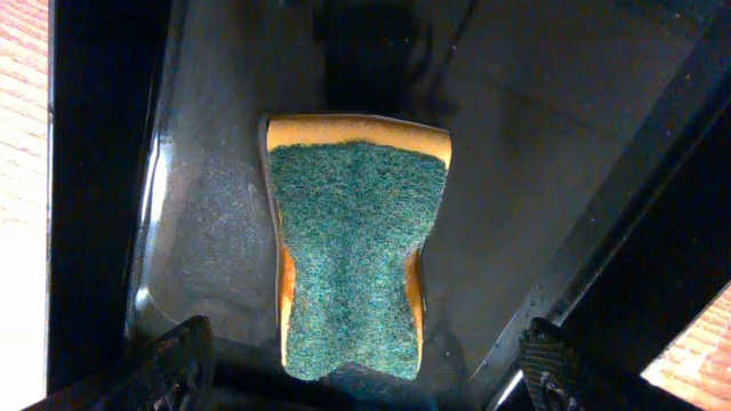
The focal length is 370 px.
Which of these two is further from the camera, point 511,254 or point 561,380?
point 511,254

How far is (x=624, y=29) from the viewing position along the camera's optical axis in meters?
0.121

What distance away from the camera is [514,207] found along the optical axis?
14.9 centimetres

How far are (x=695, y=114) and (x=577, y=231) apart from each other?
58 mm

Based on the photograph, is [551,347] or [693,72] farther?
[693,72]

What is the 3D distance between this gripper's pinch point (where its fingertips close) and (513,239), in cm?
9.0

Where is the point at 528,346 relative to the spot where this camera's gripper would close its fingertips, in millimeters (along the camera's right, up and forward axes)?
(41, -1, -3)

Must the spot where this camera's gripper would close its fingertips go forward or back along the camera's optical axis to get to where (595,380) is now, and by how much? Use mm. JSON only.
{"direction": "back", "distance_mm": 29}

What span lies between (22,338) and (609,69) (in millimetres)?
264

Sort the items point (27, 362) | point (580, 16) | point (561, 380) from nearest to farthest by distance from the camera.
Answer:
1. point (561, 380)
2. point (580, 16)
3. point (27, 362)

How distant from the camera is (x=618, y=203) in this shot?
0.149 m

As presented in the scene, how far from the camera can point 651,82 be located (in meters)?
0.129

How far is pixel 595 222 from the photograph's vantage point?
5.98 inches

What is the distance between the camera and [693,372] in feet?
0.640

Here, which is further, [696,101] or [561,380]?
[696,101]

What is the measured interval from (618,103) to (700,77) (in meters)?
0.028

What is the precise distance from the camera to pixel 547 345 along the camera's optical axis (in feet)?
0.272

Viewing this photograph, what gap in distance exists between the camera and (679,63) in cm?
12.6

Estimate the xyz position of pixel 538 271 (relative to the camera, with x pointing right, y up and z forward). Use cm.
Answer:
(7.6, -2.9, 16.3)

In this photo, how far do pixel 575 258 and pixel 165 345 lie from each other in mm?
156

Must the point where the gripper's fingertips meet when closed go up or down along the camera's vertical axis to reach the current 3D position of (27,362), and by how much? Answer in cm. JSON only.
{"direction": "down", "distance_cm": 4.0}

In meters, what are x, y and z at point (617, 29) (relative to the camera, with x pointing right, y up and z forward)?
(0.083, 0.058, 0.121)

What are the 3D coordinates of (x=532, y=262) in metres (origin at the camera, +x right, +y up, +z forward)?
(0.072, -0.025, 0.161)

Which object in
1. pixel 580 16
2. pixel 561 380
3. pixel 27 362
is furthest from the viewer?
pixel 27 362

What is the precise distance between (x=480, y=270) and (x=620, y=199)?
63mm

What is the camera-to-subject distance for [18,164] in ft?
0.432
